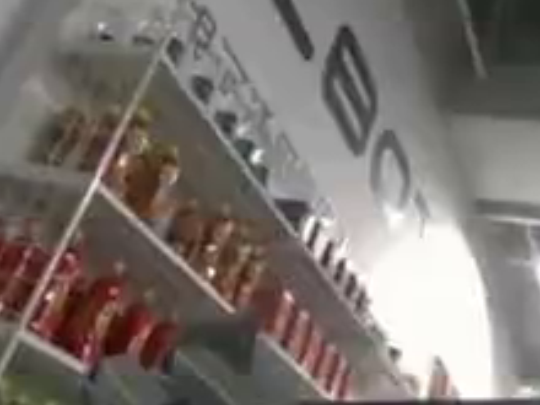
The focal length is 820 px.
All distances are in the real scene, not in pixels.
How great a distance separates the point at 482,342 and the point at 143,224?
5.348 metres

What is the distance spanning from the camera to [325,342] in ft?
10.204

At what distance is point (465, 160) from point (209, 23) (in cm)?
333.6

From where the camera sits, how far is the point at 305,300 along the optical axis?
3030 mm

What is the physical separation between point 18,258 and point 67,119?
0.389 metres

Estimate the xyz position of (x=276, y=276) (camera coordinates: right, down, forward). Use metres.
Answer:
(0.031, 0.241, 2.769)

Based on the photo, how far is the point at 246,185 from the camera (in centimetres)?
225.8

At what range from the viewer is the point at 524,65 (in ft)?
16.475

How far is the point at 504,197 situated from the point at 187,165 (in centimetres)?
418.3

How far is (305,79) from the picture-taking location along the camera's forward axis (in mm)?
3433

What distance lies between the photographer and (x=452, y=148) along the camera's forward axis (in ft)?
18.003

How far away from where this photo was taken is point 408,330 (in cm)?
510.1

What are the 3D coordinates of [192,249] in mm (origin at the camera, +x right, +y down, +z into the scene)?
(-199, 122, 2265)

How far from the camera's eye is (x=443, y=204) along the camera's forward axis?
5.466 metres

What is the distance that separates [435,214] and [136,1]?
3.501 metres

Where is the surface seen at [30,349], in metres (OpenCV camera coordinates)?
(-0.455, 0.281, 1.682)

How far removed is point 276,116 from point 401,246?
183.0 cm

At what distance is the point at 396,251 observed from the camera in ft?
15.416
